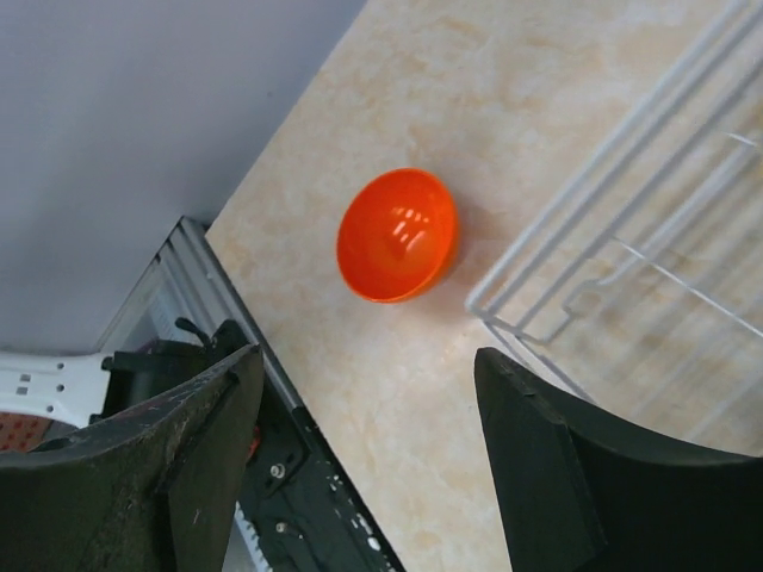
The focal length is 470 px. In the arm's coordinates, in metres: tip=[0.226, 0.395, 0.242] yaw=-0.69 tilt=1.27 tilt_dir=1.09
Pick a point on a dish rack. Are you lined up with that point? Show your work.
Dish rack: pixel (626, 297)
Spot straight below the gripper: (552, 408)
Error right in the picture ≈ 0.059 m
Error up in the picture ≈ 0.071 m
Picture right, in the arm's axes = (cos(yaw), sin(yaw)) = (cos(-0.69), sin(-0.69)) = (0.771, -0.637)
Picture up, in the arm's axes = (-sin(yaw), cos(yaw)) = (0.637, 0.771)
Move = error right × picture right + error up × picture up = 0.059 × (0.771, -0.637) + 0.071 × (0.637, 0.771) = (0.091, 0.017) m
Goal = tip + move = (0.226, 0.395) + (0.091, 0.017) = (0.317, 0.412) m
Distance to move = √(0.091² + 0.017²) = 0.093 m
Lined up (within 0.02 m)? 0.093 ≥ 0.02, so no
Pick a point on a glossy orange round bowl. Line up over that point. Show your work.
Glossy orange round bowl: pixel (398, 229)
Spot straight below the gripper: (552, 408)
Error right in the picture ≈ -0.106 m
Error up in the picture ≈ 0.155 m
Picture right, in the arm's axes = (cos(yaw), sin(yaw)) = (cos(-0.69), sin(-0.69)) = (0.771, -0.637)
Picture up, in the arm's axes = (-sin(yaw), cos(yaw)) = (0.637, 0.771)
Move = error right × picture right + error up × picture up = -0.106 × (0.771, -0.637) + 0.155 × (0.637, 0.771) = (0.017, 0.187) m
Goal = tip + move = (0.226, 0.395) + (0.017, 0.187) = (0.243, 0.582) m
Distance to move = √(0.017² + 0.187²) = 0.188 m
Lined up to begin with (within 0.02 m)? 0.188 ≥ 0.02, so no
